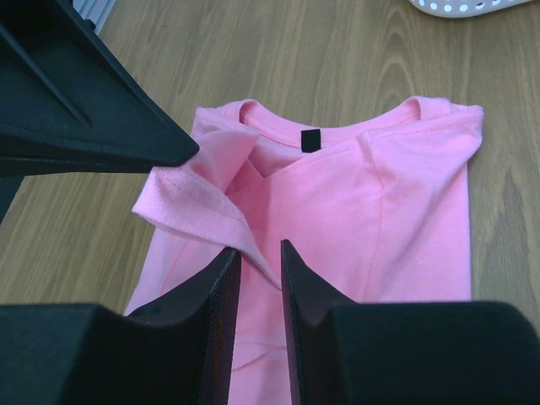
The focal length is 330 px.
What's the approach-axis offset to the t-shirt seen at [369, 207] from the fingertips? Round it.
Roughly 0.06m.
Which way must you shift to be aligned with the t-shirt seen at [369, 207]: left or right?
Right.
